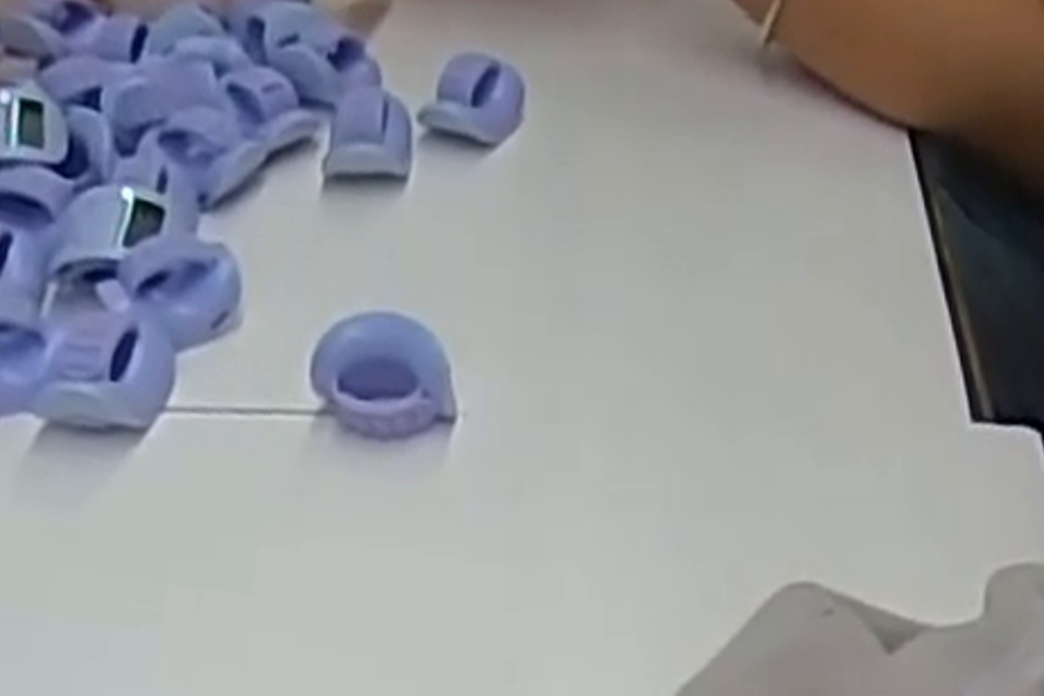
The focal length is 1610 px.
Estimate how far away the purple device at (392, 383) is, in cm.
46.0
